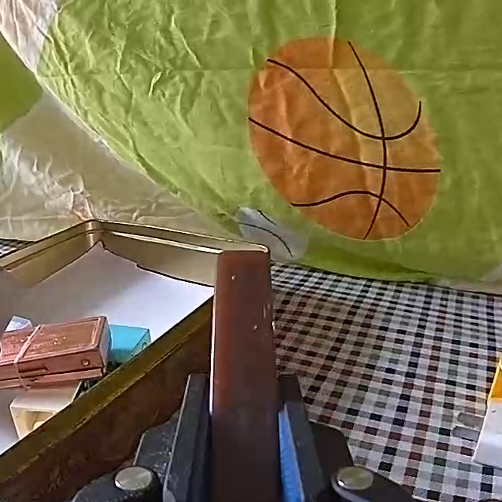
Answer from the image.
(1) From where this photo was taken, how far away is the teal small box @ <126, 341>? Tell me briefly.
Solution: It's about 262 mm away.
